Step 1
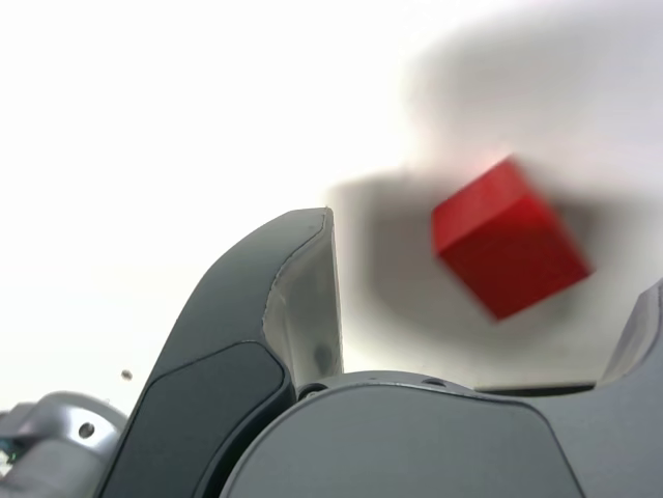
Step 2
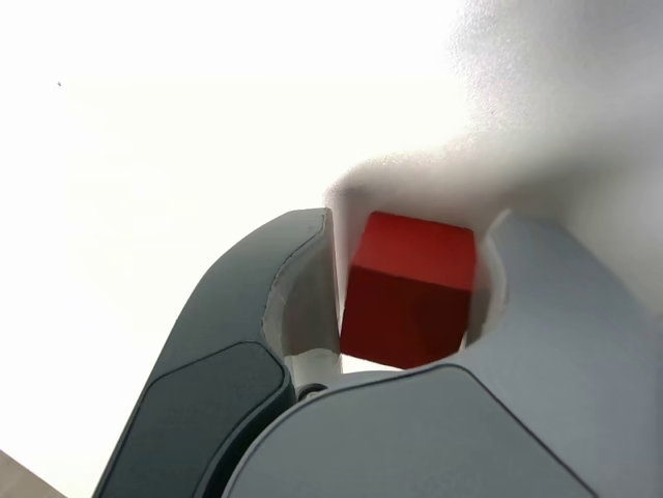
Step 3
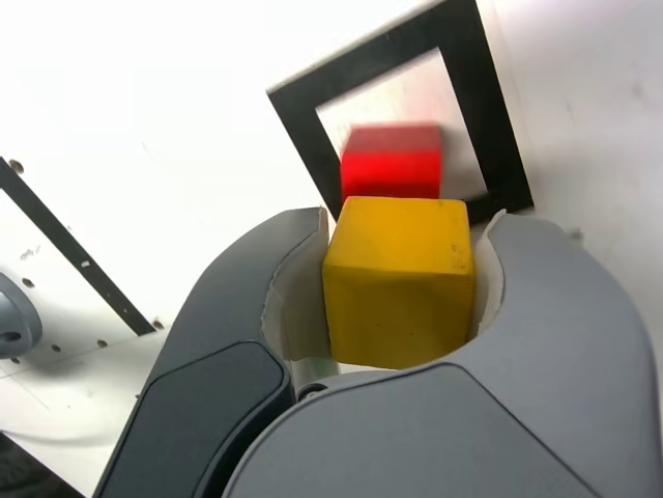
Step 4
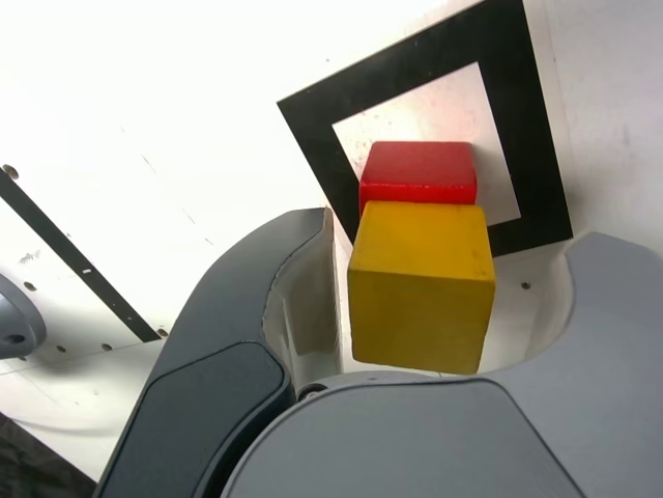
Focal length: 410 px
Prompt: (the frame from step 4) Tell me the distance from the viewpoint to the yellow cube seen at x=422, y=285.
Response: 110 millimeters

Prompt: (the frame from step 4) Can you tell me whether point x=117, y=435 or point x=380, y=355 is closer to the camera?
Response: point x=380, y=355

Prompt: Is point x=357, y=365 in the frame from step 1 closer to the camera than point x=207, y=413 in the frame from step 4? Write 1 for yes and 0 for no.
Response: 0

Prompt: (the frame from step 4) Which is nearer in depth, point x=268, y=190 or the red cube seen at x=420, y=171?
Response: the red cube seen at x=420, y=171

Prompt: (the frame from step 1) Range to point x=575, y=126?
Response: 154 millimeters

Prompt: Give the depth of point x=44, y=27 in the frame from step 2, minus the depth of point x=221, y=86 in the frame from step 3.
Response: -48 millimeters

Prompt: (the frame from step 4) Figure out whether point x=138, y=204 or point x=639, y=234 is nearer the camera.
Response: point x=639, y=234

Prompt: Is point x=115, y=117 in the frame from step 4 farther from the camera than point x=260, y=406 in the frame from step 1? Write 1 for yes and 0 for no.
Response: 1

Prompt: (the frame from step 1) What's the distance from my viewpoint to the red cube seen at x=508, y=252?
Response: 143 millimeters

